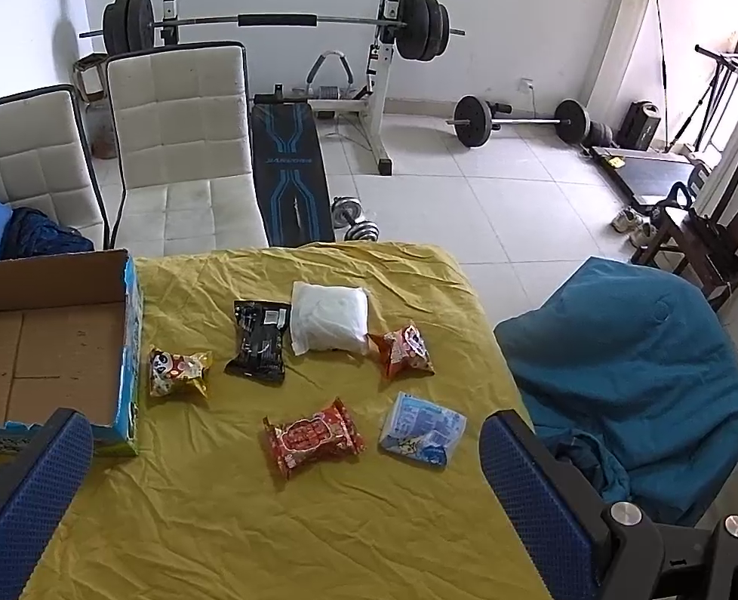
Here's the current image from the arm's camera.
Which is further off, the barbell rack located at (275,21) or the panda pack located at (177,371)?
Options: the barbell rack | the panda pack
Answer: the barbell rack
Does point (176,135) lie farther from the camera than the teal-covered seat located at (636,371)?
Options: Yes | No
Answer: Yes
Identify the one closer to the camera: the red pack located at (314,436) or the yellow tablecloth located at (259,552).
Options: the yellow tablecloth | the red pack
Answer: the yellow tablecloth
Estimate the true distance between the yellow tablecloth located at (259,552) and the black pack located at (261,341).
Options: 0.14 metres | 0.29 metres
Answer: 0.29 metres
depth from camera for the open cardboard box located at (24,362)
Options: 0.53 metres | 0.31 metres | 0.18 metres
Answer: 0.53 metres
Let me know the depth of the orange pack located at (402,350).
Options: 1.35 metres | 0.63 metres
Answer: 0.63 metres
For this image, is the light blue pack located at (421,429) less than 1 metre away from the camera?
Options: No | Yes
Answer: Yes
